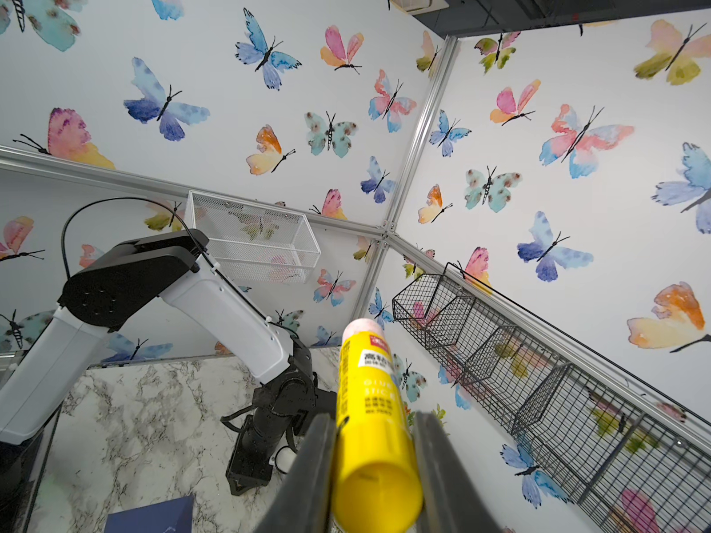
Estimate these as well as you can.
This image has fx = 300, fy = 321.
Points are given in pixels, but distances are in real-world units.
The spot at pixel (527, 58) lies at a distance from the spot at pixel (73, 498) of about 1.141m.
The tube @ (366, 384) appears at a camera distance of 0.096m.
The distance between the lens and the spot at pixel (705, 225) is 0.418m.
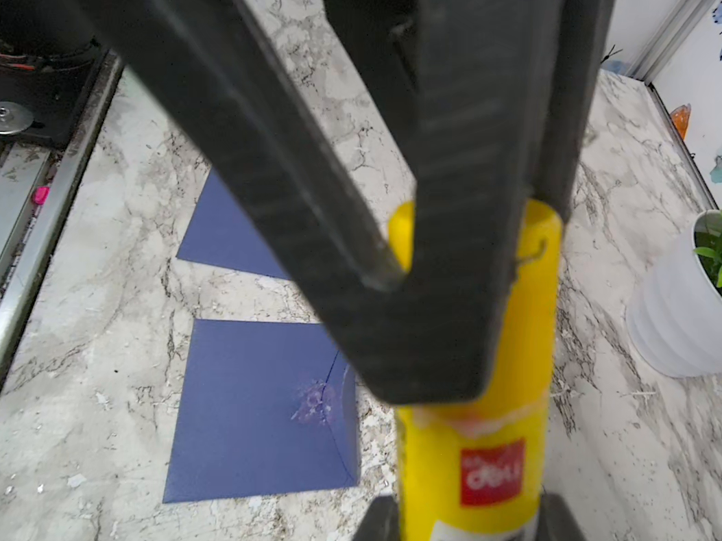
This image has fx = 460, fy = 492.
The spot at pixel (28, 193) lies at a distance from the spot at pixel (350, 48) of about 0.354m.
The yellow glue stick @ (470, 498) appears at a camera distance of 0.061m.
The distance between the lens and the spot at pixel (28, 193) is 0.371m.
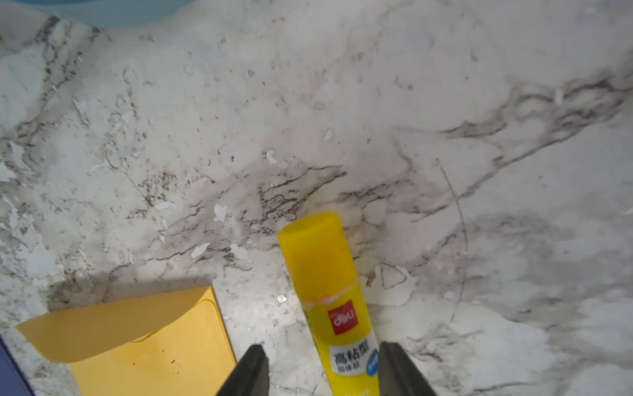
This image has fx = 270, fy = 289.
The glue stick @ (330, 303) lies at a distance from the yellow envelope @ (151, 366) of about 0.124m.
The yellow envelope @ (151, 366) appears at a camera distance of 0.149m.
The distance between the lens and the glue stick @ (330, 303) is 0.095m.
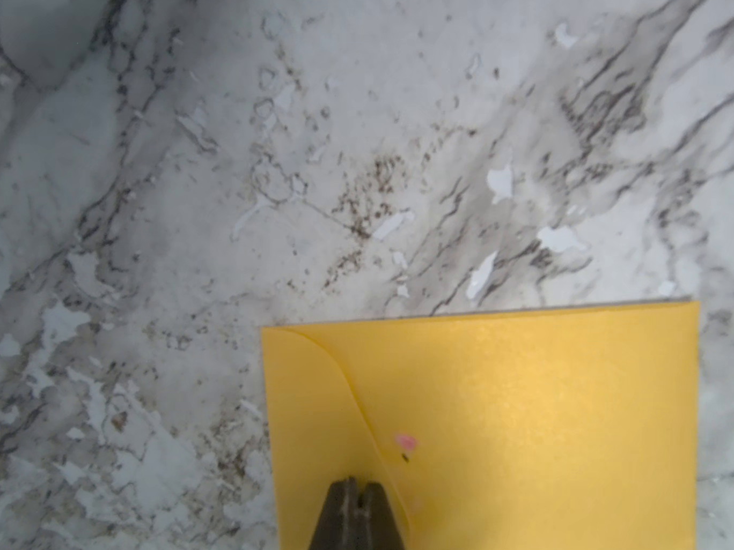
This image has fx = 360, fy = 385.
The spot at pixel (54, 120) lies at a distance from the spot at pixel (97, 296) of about 0.042m.
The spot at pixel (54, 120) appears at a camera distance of 0.088m.
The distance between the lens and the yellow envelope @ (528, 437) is 0.088m.
